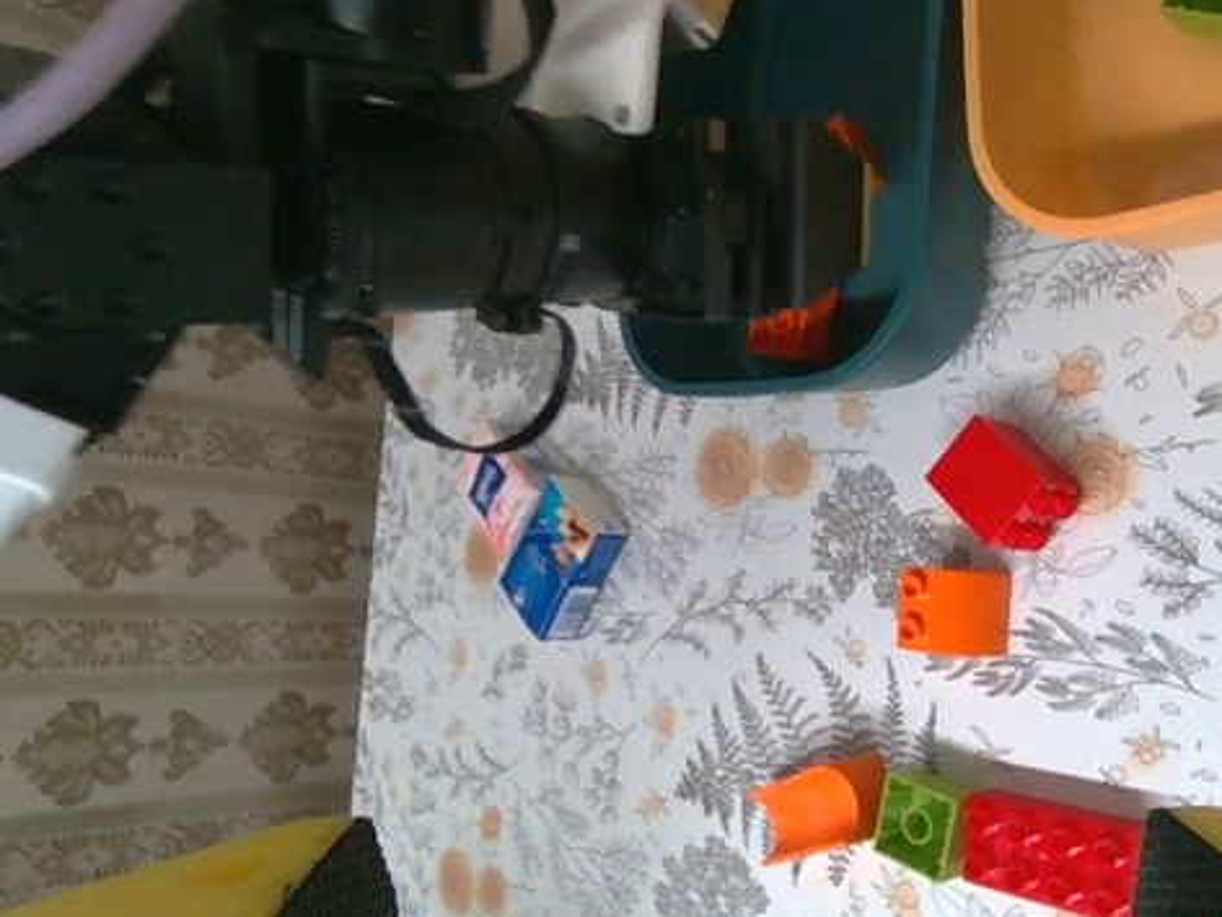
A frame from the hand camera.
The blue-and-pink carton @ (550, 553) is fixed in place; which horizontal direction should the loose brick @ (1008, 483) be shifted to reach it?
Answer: left
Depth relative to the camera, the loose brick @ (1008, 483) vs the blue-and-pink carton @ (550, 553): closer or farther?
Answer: closer
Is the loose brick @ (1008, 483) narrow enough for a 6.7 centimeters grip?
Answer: yes
